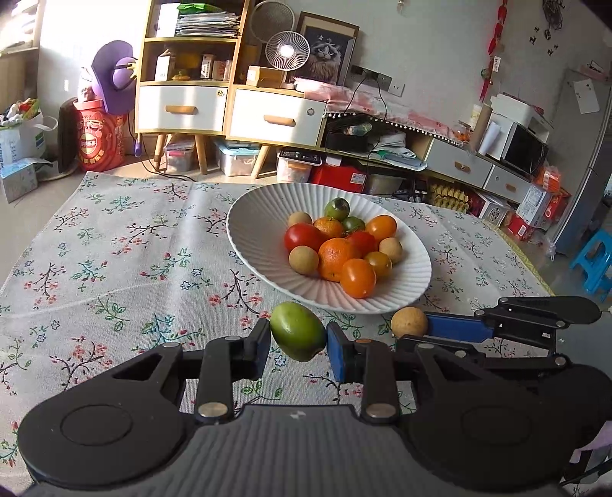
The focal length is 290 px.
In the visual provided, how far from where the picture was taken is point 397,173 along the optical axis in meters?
1.275

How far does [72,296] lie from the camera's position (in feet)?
0.631

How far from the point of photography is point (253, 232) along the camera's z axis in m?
0.269

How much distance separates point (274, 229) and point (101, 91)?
44.42 inches

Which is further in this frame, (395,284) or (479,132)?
(479,132)

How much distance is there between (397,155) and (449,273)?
964 millimetres

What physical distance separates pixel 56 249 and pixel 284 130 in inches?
39.04

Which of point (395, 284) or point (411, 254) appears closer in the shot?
point (395, 284)

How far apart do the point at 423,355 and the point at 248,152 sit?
117.1 cm

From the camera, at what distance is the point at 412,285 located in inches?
9.66

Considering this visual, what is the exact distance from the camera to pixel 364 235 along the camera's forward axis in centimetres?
28.2

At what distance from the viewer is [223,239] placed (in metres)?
0.293

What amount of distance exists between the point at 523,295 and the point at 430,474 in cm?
43.3

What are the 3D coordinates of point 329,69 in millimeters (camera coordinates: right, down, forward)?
(151, -898, 1109)

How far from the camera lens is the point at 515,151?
1171mm

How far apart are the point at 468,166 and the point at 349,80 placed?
0.753 metres

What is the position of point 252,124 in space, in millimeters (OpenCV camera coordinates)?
(-175, -537, 1011)

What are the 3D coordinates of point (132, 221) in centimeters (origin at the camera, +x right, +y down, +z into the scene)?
(-18.8, -4.6, 28.6)

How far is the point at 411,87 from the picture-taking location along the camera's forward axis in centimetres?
121.4

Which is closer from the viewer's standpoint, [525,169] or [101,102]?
[101,102]

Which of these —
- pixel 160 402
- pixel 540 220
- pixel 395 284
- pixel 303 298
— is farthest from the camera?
pixel 540 220

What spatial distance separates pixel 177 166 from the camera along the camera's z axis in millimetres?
1108

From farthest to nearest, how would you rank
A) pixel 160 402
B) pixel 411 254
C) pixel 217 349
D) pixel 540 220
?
pixel 540 220, pixel 411 254, pixel 217 349, pixel 160 402
